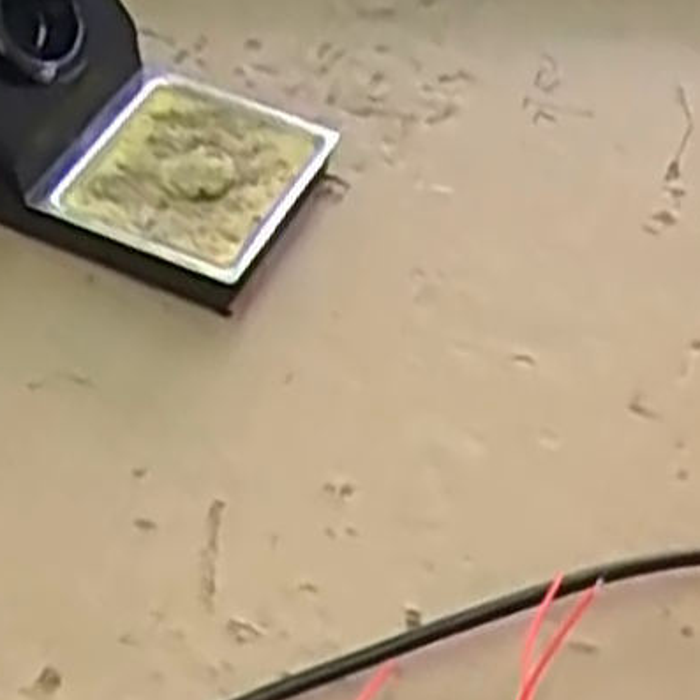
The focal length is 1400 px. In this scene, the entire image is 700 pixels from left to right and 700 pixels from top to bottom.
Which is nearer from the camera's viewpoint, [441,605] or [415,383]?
[441,605]

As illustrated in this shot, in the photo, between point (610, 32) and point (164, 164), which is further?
point (610, 32)

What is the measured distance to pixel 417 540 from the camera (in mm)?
377

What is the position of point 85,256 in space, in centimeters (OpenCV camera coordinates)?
(-8.0, -2.9, 43.4)

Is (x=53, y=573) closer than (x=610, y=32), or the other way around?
(x=53, y=573)

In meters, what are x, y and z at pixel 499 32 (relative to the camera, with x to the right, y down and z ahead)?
(0.054, -0.114, 0.497)

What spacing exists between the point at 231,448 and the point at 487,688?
10.0cm

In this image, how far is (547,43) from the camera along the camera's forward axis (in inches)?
19.61

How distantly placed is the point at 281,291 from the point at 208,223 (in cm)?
3.0

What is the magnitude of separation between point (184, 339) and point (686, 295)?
0.507 ft

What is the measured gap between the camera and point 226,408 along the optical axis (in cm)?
40.4

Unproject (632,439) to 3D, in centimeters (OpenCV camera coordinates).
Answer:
(8.1, 2.6, 39.8)

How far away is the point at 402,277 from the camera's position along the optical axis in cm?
42.9

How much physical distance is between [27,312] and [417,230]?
12.2 centimetres

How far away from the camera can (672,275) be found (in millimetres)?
436

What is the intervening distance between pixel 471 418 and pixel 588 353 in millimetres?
43

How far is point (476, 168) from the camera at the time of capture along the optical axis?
18.13 inches

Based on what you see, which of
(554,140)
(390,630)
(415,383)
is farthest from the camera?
(554,140)

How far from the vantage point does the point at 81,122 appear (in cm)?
44.3

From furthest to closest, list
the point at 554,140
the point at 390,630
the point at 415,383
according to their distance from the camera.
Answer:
the point at 554,140
the point at 415,383
the point at 390,630

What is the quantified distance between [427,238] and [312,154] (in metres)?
0.045

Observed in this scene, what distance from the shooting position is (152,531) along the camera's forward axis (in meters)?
0.381

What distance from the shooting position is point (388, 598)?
0.366 metres
